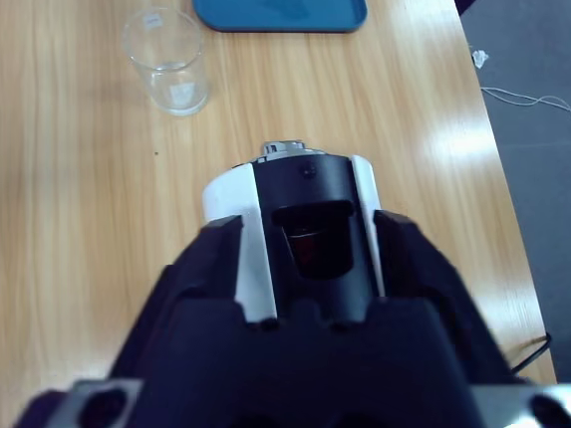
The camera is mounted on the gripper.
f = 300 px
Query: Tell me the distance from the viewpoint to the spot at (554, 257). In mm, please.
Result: Somewhere near 1255 millimetres.
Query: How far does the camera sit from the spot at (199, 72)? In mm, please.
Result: It's roughly 319 millimetres from the lens.
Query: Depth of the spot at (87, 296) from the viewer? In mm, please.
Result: It's 311 millimetres away.
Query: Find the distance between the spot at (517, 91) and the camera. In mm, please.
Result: I'd say 1428 millimetres.
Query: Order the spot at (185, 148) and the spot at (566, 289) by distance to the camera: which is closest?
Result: Looks like the spot at (185, 148).
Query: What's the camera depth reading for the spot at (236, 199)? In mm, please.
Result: Estimated at 145 millimetres.
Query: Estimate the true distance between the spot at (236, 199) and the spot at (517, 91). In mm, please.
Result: Close to 1848 millimetres.
